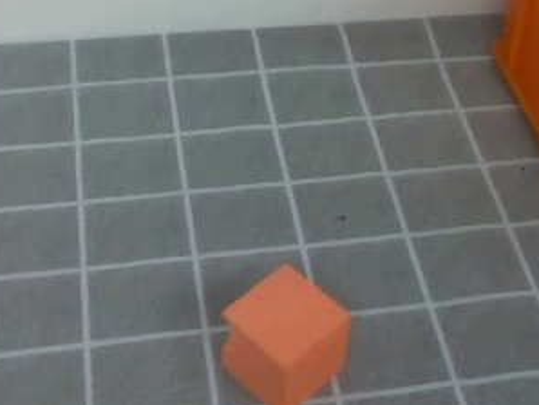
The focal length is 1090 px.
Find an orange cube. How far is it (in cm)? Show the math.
Position in the image: (286, 342)
Edge pixels: (244, 384), (324, 293)
Apparent size = √((324 - 244)² + (384 - 293)²) = 121 px
Real size ≈ 5.0 cm
Depth = focal length · real size / apparent size = 1090 · 5.0 / 121 = 45.0 cm
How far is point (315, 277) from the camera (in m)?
0.493
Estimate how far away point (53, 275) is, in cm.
48.7
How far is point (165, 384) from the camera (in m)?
0.449
